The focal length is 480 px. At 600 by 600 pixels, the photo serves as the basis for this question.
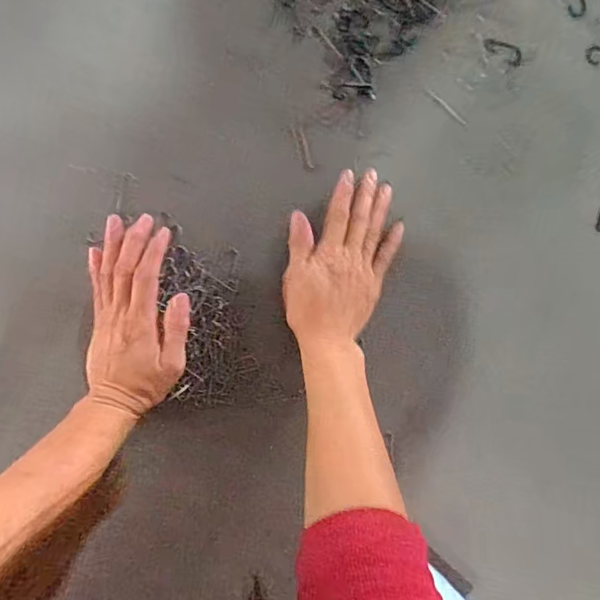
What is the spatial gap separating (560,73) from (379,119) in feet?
0.596

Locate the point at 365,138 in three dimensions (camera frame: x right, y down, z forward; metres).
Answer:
(0.059, -0.145, 0.433)

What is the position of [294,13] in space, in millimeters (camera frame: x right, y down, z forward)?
(-5, -252, 424)

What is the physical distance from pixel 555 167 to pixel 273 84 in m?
0.272

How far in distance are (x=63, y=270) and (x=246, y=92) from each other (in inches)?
8.74

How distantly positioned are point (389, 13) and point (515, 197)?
204 millimetres

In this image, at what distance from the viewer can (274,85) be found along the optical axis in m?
0.426

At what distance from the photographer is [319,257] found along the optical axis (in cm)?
39.6

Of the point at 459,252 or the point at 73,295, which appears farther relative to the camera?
the point at 459,252

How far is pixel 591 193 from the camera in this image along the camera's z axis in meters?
0.456

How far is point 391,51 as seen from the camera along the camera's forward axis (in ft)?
1.423

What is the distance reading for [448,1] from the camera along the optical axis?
1.435 feet

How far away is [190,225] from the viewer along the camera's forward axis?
16.38 inches

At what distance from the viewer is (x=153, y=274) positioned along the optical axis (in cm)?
37.0

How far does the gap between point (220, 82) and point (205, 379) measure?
0.261m

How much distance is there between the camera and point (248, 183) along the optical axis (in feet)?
1.385

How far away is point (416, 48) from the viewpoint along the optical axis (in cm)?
43.6

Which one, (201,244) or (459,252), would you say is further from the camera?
(459,252)

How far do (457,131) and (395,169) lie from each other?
2.67 inches

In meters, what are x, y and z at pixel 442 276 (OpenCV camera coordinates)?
(0.138, -0.023, 0.462)

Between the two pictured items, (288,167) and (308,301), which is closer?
(308,301)
